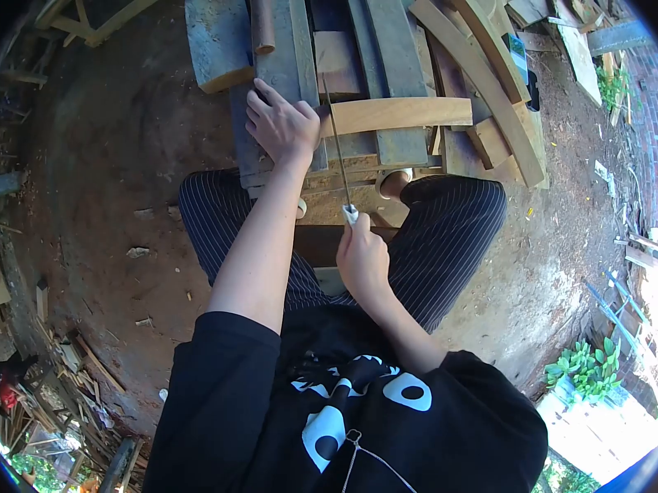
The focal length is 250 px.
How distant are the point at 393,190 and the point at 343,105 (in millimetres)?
459

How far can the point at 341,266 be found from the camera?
0.340 metres

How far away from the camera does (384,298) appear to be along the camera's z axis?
32.8 cm

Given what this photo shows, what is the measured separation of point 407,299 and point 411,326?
0.114 m

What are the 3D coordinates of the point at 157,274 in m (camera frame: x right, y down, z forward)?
(-0.891, 0.143, 1.090)

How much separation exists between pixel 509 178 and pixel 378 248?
355mm

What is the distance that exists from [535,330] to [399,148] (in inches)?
75.06

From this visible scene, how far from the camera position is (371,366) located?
27.6 cm

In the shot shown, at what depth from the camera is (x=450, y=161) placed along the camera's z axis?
40.3cm

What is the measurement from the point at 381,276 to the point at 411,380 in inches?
5.85

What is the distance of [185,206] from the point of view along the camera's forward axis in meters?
0.418

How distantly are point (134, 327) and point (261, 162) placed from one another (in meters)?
1.464

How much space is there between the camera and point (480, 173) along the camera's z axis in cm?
41.0

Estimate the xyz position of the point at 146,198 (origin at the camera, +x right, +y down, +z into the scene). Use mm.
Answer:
(-869, -237, 963)

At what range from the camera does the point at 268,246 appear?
0.211m

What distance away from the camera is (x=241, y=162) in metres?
0.408

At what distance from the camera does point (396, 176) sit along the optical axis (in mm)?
766

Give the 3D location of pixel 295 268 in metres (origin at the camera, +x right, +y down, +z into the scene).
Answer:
(-0.066, 0.043, 0.495)
